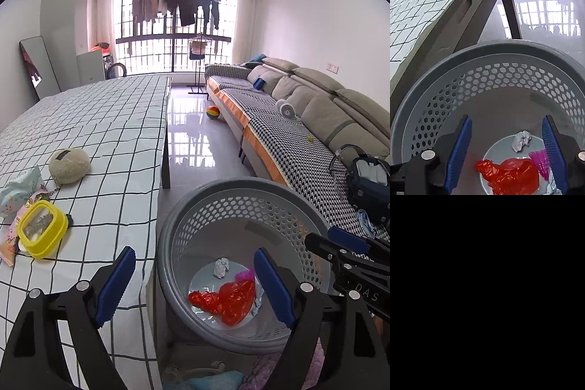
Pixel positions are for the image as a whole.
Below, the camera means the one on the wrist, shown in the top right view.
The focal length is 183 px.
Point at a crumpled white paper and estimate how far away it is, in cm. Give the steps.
Pixel: (520, 140)
Edges: (512, 147), (530, 133)
Size in pixels = sqrt((530 - 512)**2 + (147 - 133)**2) = 23 px
Physical size ~ 5.3 cm
Depth = focal length * physical size / size in pixels = 183 * 5.3 / 23 = 42.2 cm
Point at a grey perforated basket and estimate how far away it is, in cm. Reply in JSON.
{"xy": [500, 54], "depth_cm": 27.0}
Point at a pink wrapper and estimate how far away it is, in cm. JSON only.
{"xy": [540, 163], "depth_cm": 33.8}
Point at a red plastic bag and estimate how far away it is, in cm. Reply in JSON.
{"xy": [512, 179], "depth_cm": 29.7}
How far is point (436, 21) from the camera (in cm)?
31.0
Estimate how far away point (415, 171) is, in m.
0.062
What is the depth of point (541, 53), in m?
0.236
